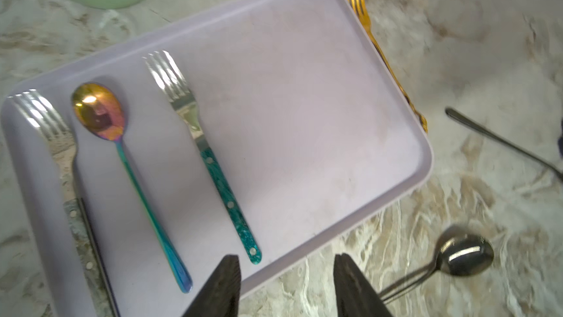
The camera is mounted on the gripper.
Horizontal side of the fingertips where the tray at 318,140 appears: right
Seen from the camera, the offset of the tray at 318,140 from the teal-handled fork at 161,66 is 171 millimetres right, 77 millimetres down and 1 millimetre forward.
